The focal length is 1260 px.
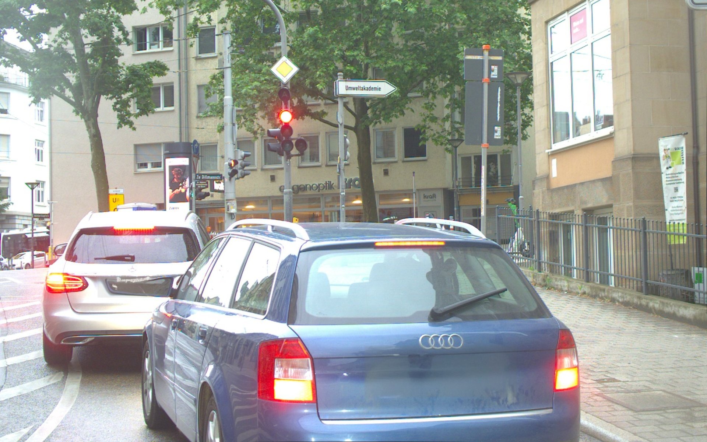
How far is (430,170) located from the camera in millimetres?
57427

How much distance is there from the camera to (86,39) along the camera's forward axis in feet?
174

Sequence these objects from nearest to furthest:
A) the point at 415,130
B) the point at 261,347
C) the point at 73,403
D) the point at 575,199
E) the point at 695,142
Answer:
1. the point at 261,347
2. the point at 73,403
3. the point at 695,142
4. the point at 575,199
5. the point at 415,130

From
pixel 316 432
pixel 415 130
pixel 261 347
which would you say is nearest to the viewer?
pixel 316 432

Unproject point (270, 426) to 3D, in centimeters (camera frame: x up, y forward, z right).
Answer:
(-89, 537, -34)

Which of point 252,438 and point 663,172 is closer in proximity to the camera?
point 252,438

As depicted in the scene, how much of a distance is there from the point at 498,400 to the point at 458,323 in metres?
0.37

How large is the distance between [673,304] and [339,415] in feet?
35.1

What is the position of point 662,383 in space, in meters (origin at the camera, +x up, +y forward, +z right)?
(-1.36, 10.35, 2.55)

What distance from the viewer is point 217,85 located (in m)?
51.6

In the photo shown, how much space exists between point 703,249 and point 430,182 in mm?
39596

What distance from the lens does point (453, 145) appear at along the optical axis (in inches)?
2244

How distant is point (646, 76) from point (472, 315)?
1315 centimetres

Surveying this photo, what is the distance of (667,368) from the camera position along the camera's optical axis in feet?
36.2

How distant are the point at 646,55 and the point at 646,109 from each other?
767mm

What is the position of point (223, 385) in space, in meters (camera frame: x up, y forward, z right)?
(-0.79, 5.92, -0.60)

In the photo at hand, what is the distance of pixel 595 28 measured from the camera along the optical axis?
19.8 m

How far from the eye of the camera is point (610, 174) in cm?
1906

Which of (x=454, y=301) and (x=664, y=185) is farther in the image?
(x=664, y=185)

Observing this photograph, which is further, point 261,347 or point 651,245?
point 651,245

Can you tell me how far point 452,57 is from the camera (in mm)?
45335

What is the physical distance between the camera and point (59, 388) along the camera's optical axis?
10893 mm

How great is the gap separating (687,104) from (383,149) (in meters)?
40.4
